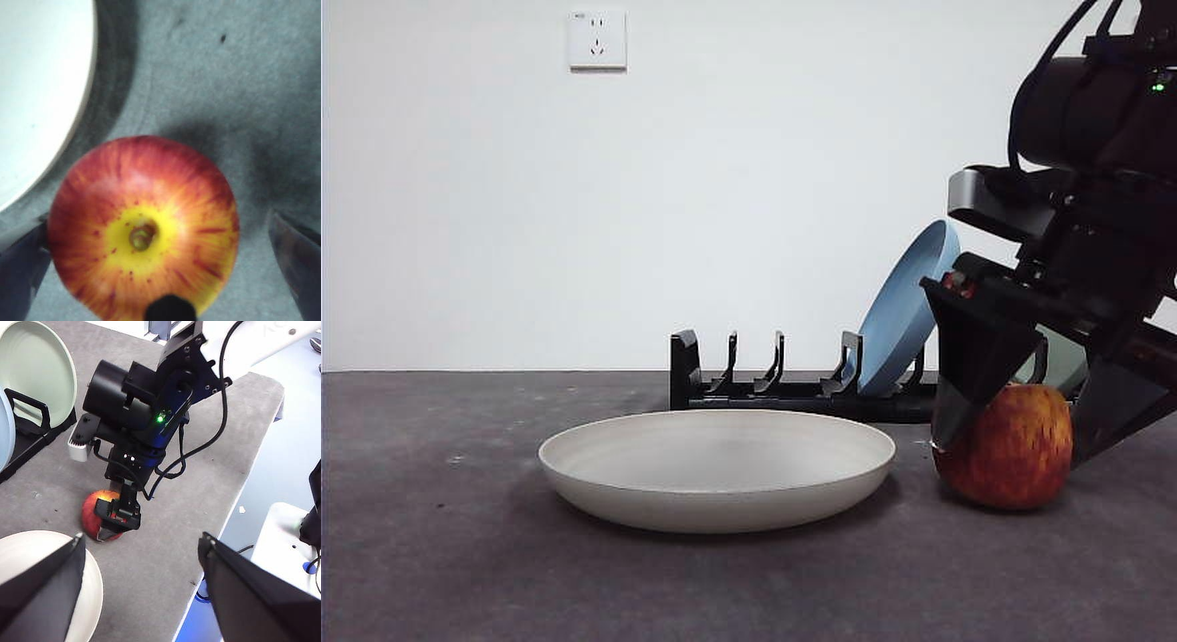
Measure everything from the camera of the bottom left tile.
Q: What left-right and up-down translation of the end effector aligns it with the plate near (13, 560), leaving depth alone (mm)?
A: 186 mm to the left; 186 mm down.
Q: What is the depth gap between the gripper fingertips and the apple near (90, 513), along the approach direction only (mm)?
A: ~280 mm.
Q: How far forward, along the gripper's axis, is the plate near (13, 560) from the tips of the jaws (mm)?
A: ~253 mm.
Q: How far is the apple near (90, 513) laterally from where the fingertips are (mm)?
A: 77 mm to the left.
